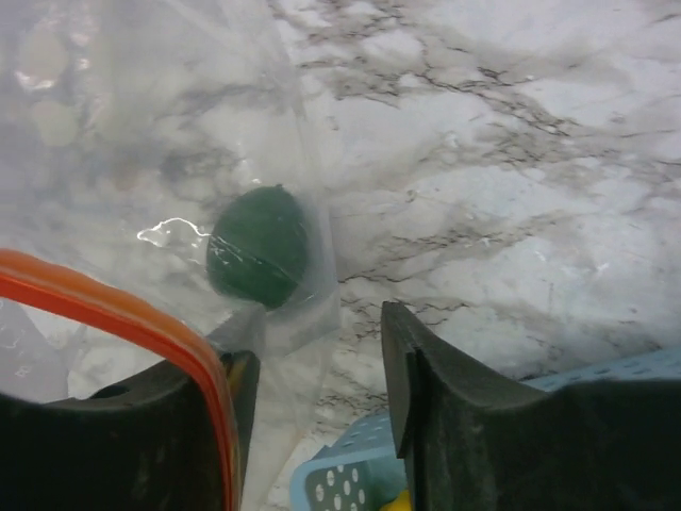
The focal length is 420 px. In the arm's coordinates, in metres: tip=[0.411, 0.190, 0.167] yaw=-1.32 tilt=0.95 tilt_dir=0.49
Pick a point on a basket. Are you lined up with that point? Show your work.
Basket: pixel (355, 474)
Going straight down, the gripper lands at: (395, 289)
Gap right in the image ≈ -0.024 m
Gap up in the image ≈ -0.122 m
Image right, in the arm's axes = (cos(yaw), sin(yaw)) = (cos(-1.32), sin(-1.32)) = (0.248, -0.969)
Image up, in the arm's axes = (-sin(yaw), cos(yaw)) = (0.969, 0.248)
Move = gap right × image right + gap up × image up = -0.024 × (0.248, -0.969) + (-0.122) × (0.969, 0.248) = (-0.124, -0.007) m
Target = tip + move = (0.411, 0.190) + (-0.124, -0.007) = (0.287, 0.183) m
Length of the move = √((-0.124)² + (-0.007)²) = 0.124 m
Lined up (within 0.02 m)? 0.124 ≥ 0.02, so no
